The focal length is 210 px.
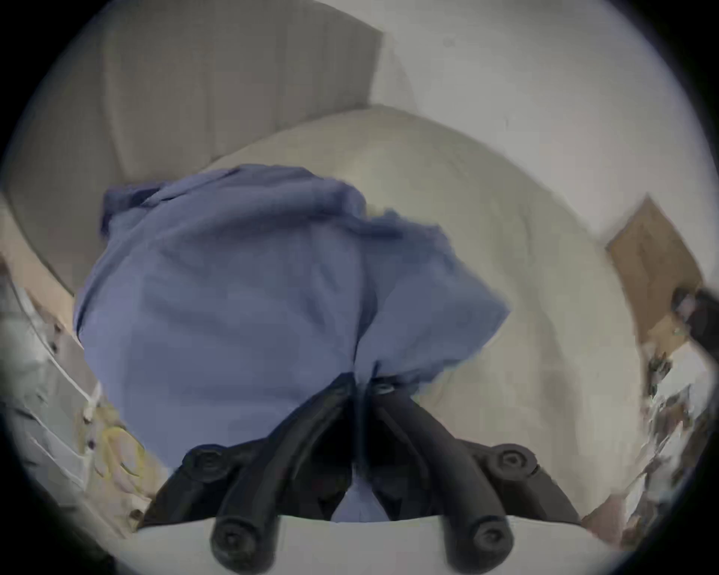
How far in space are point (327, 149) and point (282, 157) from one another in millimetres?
80

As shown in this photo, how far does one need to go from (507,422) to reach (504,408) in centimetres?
1.4

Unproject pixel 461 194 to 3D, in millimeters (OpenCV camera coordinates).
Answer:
(171, -160, 313)

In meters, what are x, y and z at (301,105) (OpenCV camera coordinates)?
(-0.134, -0.420, 0.355)

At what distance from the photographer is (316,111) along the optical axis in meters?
0.414

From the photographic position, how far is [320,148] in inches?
12.24

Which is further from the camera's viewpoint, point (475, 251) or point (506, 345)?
point (475, 251)

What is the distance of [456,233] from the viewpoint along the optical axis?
0.809 feet

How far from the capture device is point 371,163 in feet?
1.001

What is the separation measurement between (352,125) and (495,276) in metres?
0.476

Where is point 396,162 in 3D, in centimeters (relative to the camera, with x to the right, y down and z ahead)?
(6.3, -22.0, 32.6)

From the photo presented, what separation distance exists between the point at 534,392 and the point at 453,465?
0.645 ft

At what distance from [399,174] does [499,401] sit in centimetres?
32.5

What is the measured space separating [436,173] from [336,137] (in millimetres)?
209

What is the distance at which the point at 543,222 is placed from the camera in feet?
1.233

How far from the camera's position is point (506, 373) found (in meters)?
0.163

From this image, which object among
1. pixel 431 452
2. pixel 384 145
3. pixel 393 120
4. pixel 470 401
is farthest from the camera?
pixel 393 120

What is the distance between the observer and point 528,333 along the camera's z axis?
19.0 centimetres

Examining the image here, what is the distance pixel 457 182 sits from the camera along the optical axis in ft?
1.103

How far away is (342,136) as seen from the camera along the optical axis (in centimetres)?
36.1

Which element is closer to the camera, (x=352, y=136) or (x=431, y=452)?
(x=431, y=452)

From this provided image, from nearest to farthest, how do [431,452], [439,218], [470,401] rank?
[431,452]
[470,401]
[439,218]

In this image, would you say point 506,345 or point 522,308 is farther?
point 522,308
